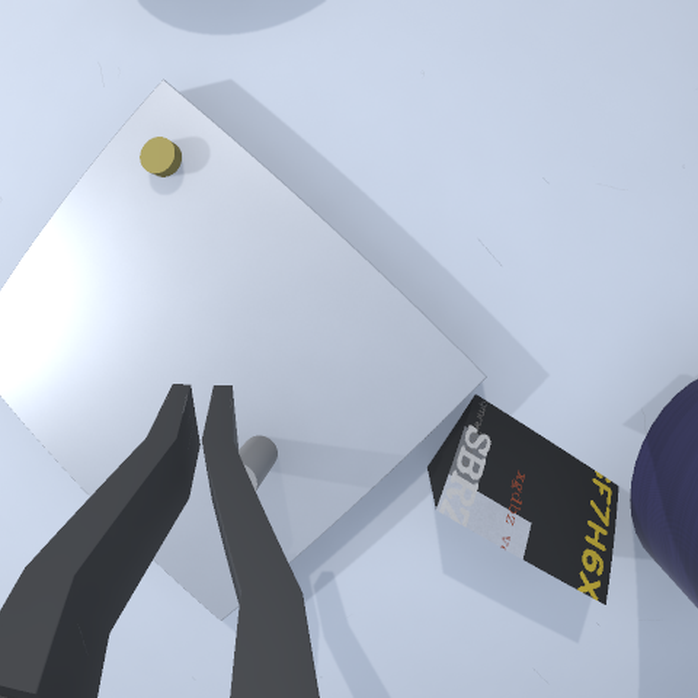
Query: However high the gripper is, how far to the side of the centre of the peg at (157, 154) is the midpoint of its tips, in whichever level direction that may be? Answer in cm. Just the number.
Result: 8
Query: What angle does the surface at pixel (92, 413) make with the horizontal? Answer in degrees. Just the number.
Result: 0
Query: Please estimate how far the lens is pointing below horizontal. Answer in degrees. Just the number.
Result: 83
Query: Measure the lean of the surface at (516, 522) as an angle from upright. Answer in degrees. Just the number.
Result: 37
